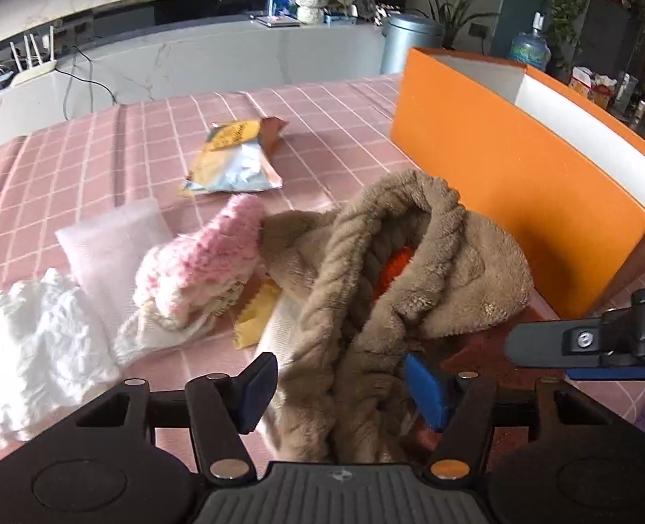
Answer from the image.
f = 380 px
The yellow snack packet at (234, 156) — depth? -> approx. 31.9 centimeters
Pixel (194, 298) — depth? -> approx. 20.3 centimeters
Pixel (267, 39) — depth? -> approx. 131.6 centimeters
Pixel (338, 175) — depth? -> approx. 36.7 centimeters
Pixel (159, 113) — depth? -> approx. 45.4 centimeters
